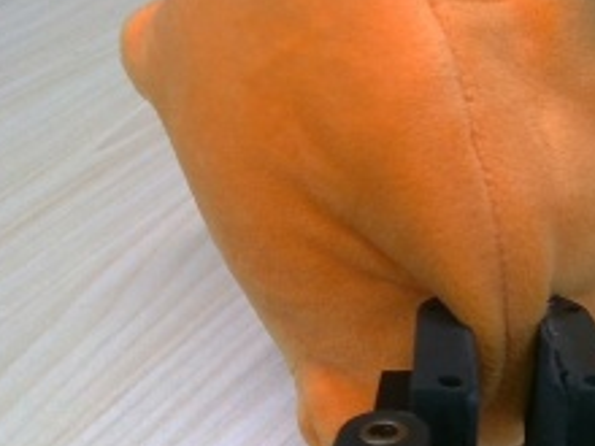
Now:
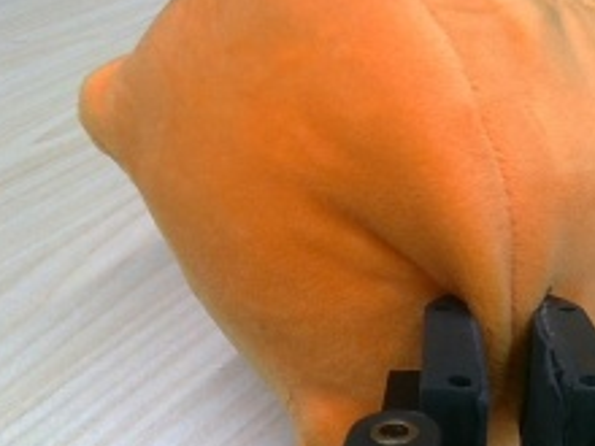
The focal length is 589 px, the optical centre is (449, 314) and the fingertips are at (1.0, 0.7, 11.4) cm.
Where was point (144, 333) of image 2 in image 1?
[207, 330]
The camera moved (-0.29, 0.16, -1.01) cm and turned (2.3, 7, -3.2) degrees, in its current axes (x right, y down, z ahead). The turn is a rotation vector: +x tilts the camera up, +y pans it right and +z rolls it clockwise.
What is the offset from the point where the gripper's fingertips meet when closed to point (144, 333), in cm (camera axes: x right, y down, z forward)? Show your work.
Same point in image 1: (207, 330)
Lens distortion: small
Corrected for the turn = (207, 330) rotated by (-2.3, -7, 3.2) degrees = (116, 339)
Disparity in x = 116 - 144 = -28 px
Pixels from centre = 116 - 449 = -333 px
Depth = (focal length × move right - pixels from centre × move ahead) / disparity = (589 × (-0.29) - (-333) × (-1.01)) / (-28) = (-170.81 - 336.33) / (-28) = -507.14 / (-28) = 18.1 cm
Right of the camera = (x - centre x) × depth / focal length = (144 - 449) × 18.1 / 589 = -9.4 cm
Down from the camera = (y - centre y) × depth / focal length = (333 - 314) × 18.1 / 589 = 0.6 cm
From the fingertips = (right, down, depth) - fingertips = (-9.4, 0.6, 18.1) - (1.0, 0.7, 11.4) = (-10.4, -0.1, 6.7) cm
Would the fingertips close on that exact spot? no
